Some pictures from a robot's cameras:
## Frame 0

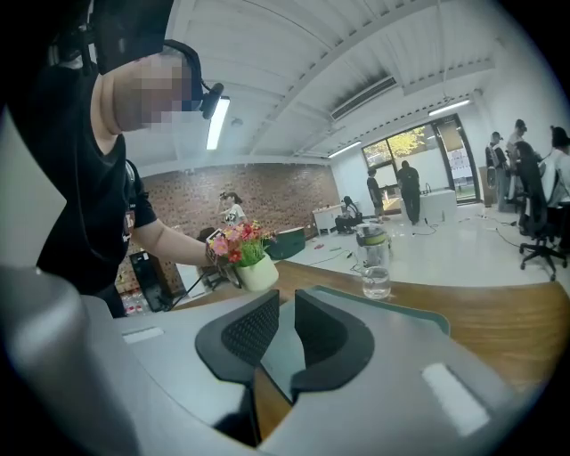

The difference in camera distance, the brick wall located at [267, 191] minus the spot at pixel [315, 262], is 3.8 ft.
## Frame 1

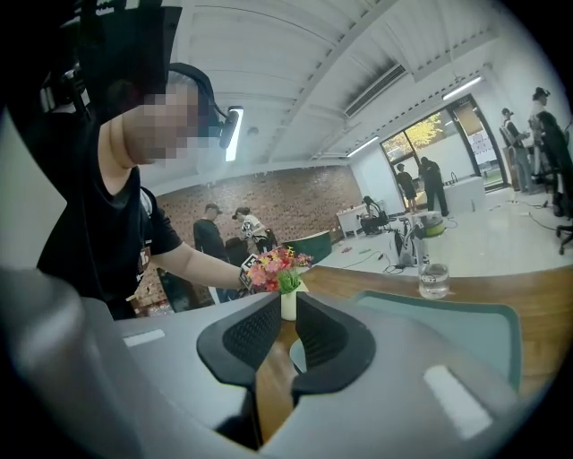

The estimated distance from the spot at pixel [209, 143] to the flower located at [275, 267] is 9.1 ft.
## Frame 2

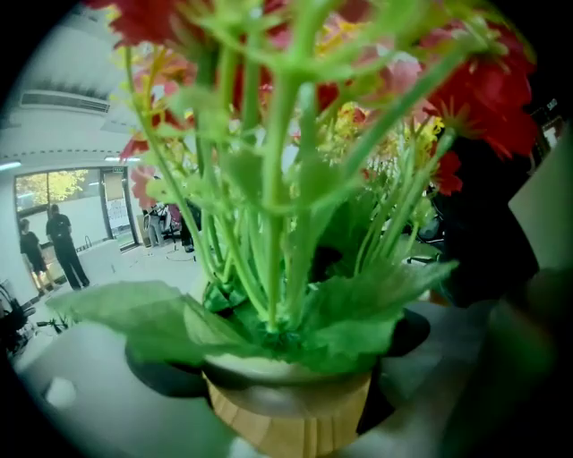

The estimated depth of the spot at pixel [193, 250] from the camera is 8.5 ft.
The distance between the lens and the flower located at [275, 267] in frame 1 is 1.0 ft.
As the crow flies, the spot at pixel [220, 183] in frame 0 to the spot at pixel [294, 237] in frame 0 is 7.0 ft.
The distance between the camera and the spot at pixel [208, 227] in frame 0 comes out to 8.5 ft.
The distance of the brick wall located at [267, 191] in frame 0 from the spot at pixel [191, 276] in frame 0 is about 8.5 ft.
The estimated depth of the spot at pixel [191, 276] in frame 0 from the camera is 6.5 ft.
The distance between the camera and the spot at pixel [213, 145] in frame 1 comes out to 7.1 ft.
